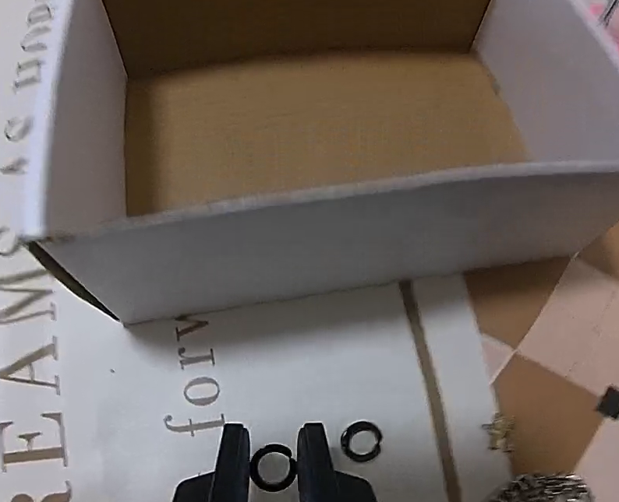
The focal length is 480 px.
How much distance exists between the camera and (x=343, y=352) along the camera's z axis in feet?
0.50

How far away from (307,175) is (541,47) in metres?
0.11

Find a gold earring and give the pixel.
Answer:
(500, 430)

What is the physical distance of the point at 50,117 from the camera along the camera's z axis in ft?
0.33

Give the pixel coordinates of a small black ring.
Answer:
(272, 467)

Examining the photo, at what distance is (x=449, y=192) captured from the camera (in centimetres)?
10.5

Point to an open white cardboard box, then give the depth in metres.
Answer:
(344, 251), 0.127 metres

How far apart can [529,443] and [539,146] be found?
0.12 meters

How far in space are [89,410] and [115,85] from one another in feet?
0.40

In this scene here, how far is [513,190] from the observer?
0.360ft

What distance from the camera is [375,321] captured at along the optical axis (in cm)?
15.8

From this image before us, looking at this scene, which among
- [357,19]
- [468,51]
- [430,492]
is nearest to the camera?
[430,492]

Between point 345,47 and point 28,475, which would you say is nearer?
point 28,475

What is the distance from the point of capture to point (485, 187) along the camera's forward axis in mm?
106

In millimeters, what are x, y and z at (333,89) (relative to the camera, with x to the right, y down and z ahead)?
(11, -69, 196)

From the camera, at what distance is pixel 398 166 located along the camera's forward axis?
183 millimetres

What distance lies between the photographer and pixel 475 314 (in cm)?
16.2

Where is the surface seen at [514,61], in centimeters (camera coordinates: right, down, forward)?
(9.1, -8.6, 18.7)

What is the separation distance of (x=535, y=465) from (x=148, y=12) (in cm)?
22.1

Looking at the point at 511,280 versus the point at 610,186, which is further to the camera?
the point at 511,280
